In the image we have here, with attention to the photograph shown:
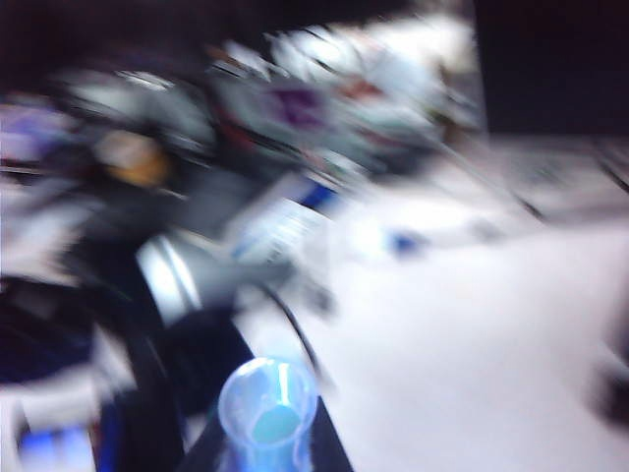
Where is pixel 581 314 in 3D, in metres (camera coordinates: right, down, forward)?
(0.235, 0.071, 0.404)

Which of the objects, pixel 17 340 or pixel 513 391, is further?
pixel 513 391

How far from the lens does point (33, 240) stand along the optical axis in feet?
3.33

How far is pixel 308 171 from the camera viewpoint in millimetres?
791

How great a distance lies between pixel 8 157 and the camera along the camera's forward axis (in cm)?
122.5

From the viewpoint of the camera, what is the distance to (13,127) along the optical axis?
1159 millimetres

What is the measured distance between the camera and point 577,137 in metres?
0.31

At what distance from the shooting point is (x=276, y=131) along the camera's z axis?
806 millimetres

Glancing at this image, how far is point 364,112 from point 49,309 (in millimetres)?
568

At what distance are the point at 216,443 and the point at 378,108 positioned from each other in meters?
0.70

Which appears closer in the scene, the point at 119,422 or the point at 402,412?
the point at 119,422

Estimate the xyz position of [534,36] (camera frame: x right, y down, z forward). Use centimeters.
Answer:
(13.5, -12.4, 28.3)

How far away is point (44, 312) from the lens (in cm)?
29.1

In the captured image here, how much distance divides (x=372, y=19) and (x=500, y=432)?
2.134 feet

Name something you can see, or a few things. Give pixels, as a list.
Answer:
- lid (267, 403)

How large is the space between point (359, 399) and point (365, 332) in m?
0.08

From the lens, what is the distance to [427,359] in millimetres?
424

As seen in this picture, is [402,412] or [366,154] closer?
[402,412]
